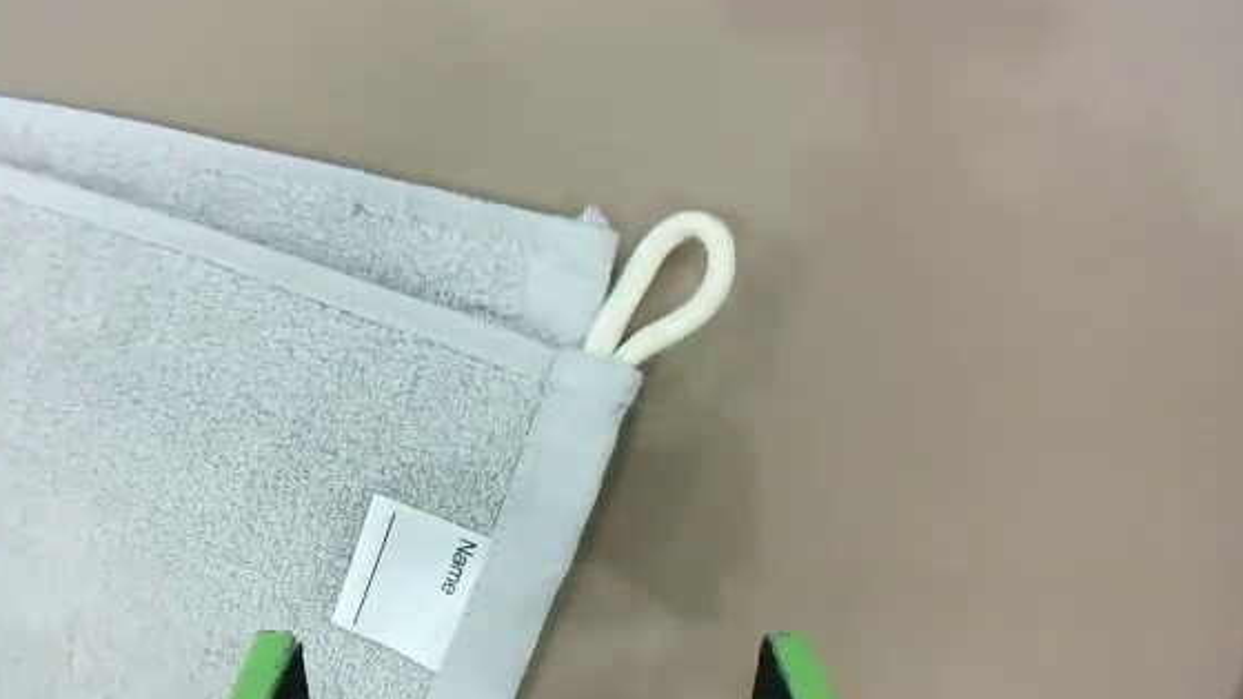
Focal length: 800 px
1. Does the white label surpass 10 mm in width? True or false?
True.
2. How far off is the white label from whoever took this picture in millimeters? Just the number.
170
